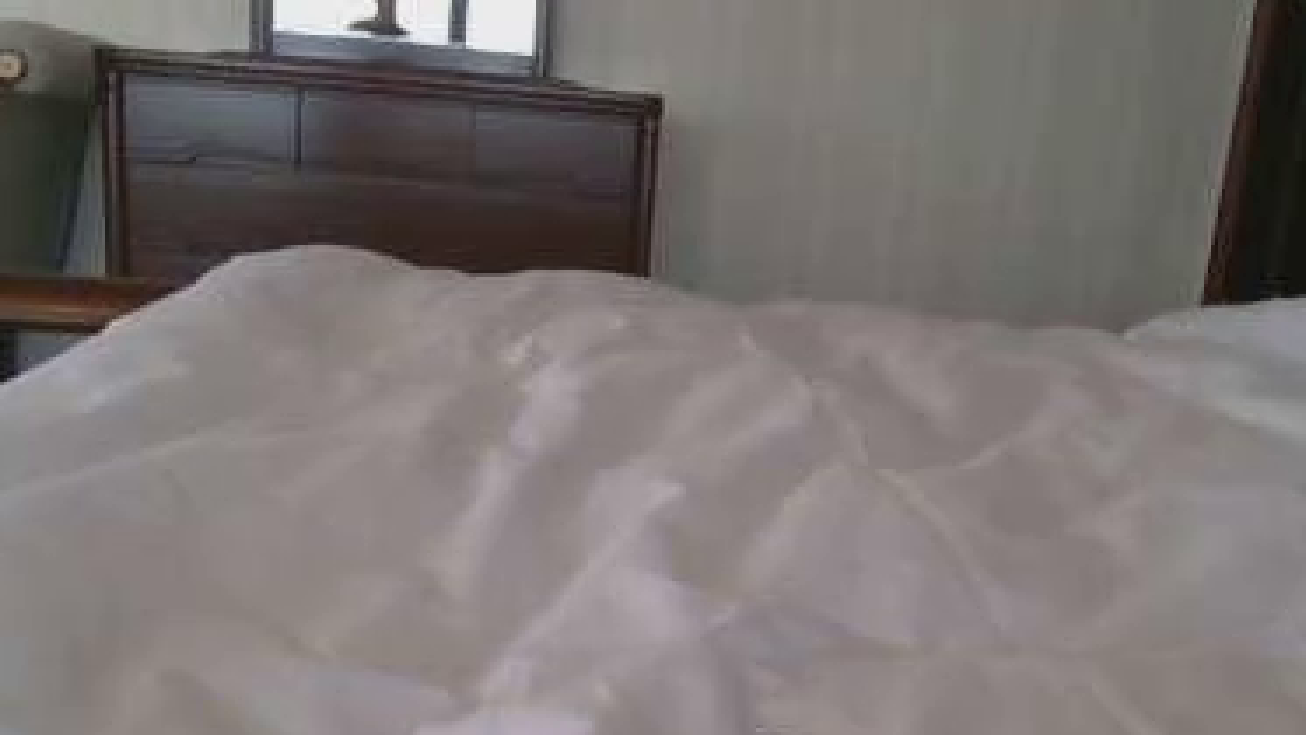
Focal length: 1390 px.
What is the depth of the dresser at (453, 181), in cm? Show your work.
Physical span ≈ 113.3 cm
Endpoints: (108, 162), (653, 192)
Span in pixels = √((653 - 108)² + (192 - 162)²) = 546 px
Depth = focal length × physical span / span in pixels = 1390 × 113.3 / 546 = 288.4 cm
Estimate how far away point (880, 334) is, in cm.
126.8
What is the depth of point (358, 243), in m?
2.950
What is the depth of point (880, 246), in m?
3.615
